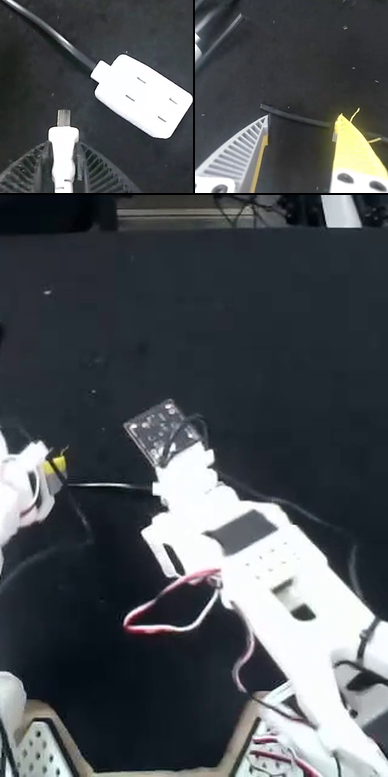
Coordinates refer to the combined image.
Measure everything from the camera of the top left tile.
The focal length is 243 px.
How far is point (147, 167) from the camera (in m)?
0.156
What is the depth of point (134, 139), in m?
0.155
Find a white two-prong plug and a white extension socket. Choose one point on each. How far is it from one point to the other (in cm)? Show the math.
White two-prong plug: pixel (62, 155), depth ≈ 12.4 cm
White extension socket: pixel (144, 96), depth ≈ 13.5 cm
Gap across the image ≈ 5.4 cm
Depth gap = 13.5 − 12.4 = 1.1 cm
Total distance = √(gap across the image² + depth gap²) = √(5.4² + 1.1²) = 5.5 cm
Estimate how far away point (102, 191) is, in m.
0.094
